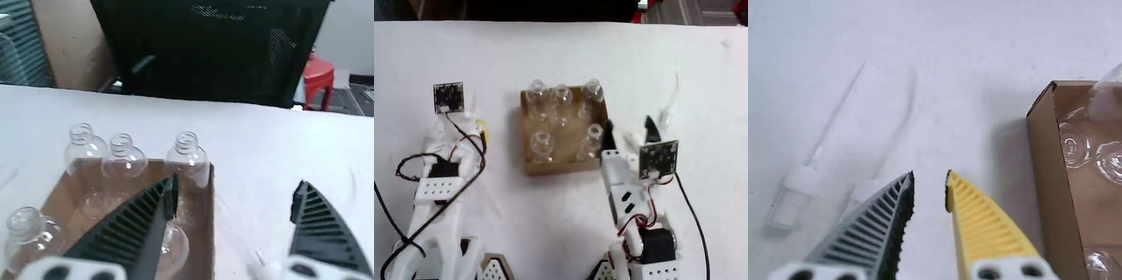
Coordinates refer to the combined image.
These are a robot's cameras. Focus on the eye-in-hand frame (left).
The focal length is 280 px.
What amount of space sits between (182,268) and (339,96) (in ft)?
5.890

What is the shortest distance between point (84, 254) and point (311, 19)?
49.6 centimetres

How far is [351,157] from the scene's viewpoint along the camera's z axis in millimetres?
390

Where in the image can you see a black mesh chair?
[210,43]

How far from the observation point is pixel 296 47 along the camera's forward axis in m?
0.515

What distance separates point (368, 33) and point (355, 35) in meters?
0.071

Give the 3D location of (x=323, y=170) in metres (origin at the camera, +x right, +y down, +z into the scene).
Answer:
(0.180, 0.041, 0.370)

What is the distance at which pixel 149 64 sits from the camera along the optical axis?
63.2 cm

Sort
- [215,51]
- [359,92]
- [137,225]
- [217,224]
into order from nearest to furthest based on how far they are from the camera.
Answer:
[137,225] < [217,224] < [215,51] < [359,92]

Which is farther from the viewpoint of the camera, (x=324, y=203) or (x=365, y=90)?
(x=365, y=90)

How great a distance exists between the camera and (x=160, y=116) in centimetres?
47.1

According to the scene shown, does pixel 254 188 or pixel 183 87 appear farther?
pixel 183 87

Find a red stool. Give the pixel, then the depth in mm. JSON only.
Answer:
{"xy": [319, 74], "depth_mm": 1248}

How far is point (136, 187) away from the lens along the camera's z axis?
27.4 cm

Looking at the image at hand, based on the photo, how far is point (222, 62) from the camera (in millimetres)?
569

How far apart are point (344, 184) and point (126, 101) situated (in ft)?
1.201

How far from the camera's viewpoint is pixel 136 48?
1.988ft

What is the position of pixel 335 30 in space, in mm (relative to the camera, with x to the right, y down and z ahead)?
(860, -635, 1617)

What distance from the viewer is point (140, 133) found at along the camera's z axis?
0.438 metres
